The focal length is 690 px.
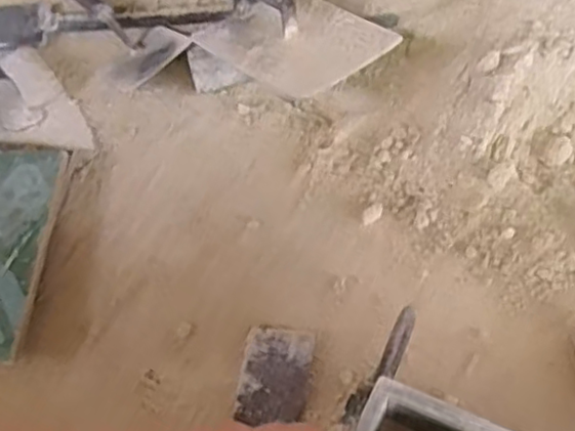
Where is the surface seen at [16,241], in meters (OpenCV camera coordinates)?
(-0.289, 0.027, 0.751)

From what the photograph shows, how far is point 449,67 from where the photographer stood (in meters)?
0.812

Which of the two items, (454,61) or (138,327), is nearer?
(138,327)

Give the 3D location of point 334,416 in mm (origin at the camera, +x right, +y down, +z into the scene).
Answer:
(46, 194, 665)

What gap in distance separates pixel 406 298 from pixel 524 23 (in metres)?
0.363

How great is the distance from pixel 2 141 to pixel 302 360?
1.527 feet

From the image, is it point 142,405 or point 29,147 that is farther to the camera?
point 29,147

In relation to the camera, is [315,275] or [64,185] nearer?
[315,275]

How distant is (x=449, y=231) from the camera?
2.442 ft

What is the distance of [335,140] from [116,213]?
27.1cm

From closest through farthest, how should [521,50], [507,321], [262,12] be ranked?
[507,321] < [521,50] < [262,12]

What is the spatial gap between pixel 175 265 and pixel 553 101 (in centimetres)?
47.2

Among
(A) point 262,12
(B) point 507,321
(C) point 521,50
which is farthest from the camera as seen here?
(A) point 262,12

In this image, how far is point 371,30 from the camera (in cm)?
80.1

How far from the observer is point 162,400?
69.6cm

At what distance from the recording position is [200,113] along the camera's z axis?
871mm

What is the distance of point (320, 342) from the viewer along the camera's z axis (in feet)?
2.287

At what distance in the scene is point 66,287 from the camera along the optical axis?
0.767 m

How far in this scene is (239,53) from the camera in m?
0.798

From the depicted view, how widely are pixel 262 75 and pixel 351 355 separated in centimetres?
32.2

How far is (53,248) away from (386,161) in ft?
1.287

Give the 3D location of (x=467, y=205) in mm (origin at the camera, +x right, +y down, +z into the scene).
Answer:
(198, -11, 742)

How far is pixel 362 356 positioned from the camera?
0.690 m
